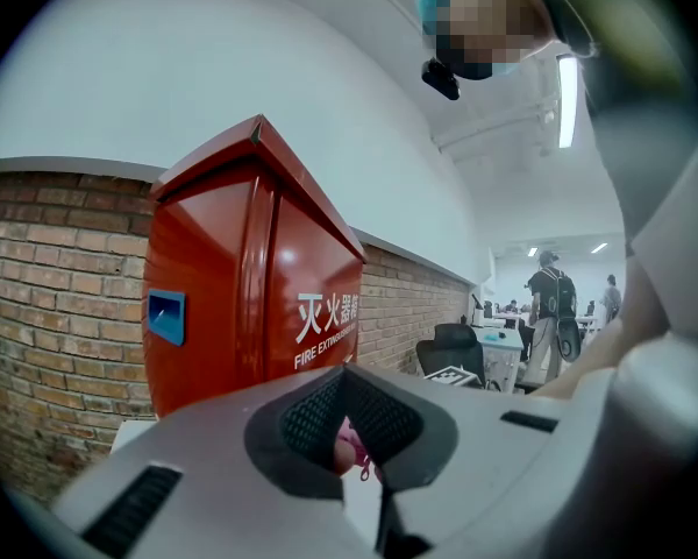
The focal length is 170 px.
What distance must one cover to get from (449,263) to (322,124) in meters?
1.37

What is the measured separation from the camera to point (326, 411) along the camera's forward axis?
8.4 centimetres

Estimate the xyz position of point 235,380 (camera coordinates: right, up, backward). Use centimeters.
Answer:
(-6.3, -5.7, -8.0)

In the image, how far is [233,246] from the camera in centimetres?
8.6

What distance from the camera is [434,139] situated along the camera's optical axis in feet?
4.66

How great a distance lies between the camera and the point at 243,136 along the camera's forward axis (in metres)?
0.07

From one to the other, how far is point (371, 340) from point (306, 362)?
0.82 m

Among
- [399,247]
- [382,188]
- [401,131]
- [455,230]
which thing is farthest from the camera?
[455,230]

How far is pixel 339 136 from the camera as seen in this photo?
59.5 cm

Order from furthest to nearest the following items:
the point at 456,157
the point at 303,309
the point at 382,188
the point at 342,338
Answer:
1. the point at 456,157
2. the point at 382,188
3. the point at 342,338
4. the point at 303,309

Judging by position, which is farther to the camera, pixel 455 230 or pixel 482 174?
pixel 482 174

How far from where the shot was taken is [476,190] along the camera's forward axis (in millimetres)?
2398

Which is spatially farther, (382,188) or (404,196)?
(404,196)

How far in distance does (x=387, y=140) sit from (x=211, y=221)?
110.4 cm

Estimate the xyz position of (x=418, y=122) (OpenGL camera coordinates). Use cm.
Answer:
(63.0, 139.6, -120.4)

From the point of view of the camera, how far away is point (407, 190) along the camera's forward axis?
0.94m

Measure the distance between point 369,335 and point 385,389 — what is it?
2.827ft

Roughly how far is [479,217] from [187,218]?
11.711 feet

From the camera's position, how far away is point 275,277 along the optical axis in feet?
0.36

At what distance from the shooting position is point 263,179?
9.4 cm

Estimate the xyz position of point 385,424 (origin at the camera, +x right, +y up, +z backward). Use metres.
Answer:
(0.018, -0.070, -0.071)

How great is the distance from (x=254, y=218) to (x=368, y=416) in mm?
129

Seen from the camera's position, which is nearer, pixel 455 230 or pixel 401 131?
pixel 401 131
